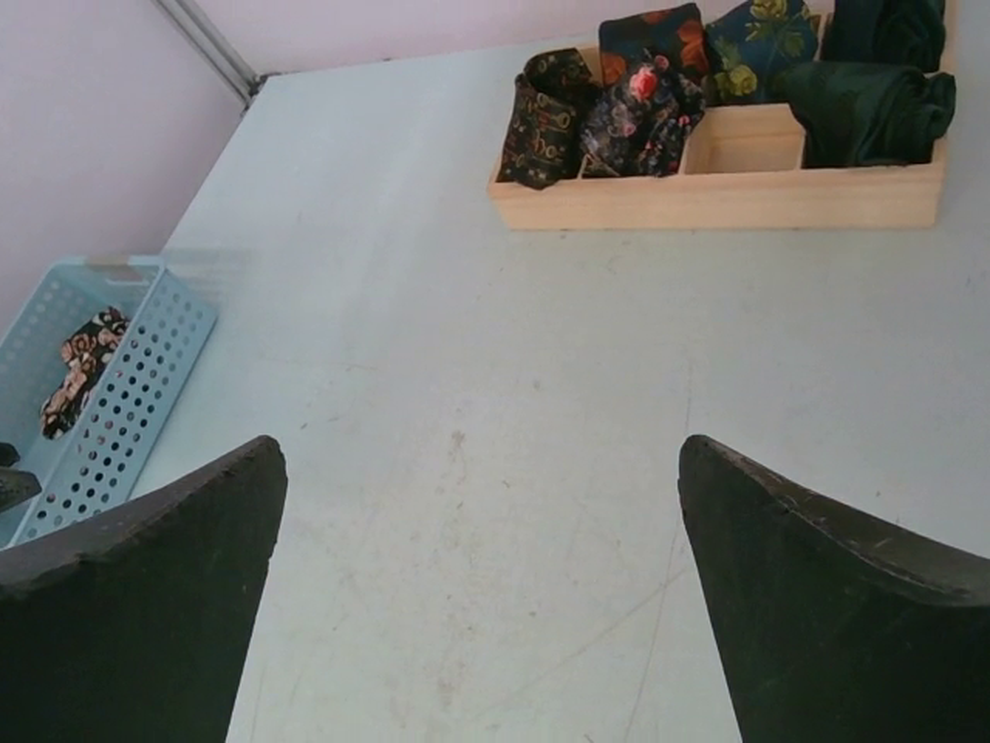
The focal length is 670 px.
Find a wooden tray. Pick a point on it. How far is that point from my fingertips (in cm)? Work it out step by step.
Where the fingertips would meet: at (478, 452), depth: about 14.9 cm
Wooden tray: at (743, 186), depth: about 44.8 cm
Forward = object depth - fingertip depth = 44.8 - 14.9 = 29.9 cm
Right of the fingertips: about 17.7 cm
Down from the fingertips: about -14.3 cm
Distance = sqrt(forward^2 + right^2 + down^2) = sqrt(29.9^2 + 17.7^2 + (-14.3)^2) = 37.6 cm
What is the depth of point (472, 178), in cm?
63.2
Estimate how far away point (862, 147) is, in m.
0.396
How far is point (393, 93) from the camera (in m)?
0.754
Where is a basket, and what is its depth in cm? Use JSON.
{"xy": [87, 465], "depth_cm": 57.9}
